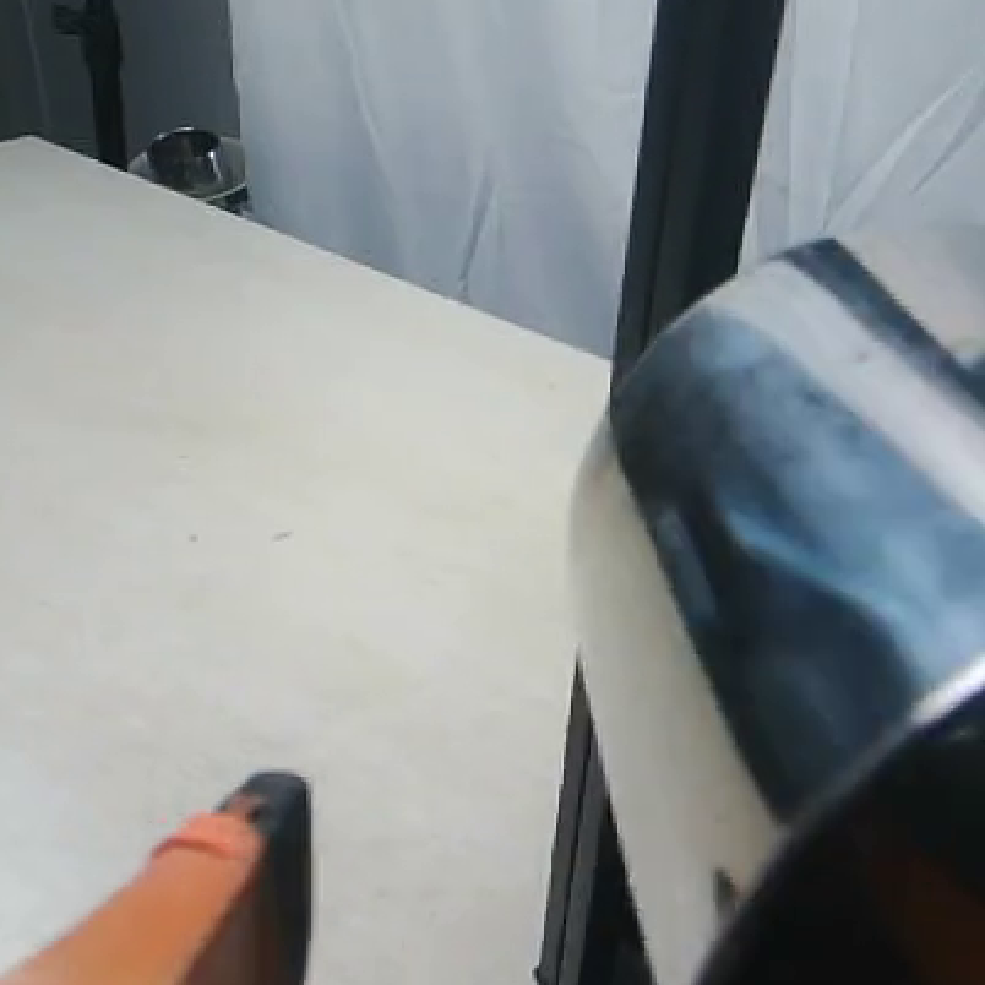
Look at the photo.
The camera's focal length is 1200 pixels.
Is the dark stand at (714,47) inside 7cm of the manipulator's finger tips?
No
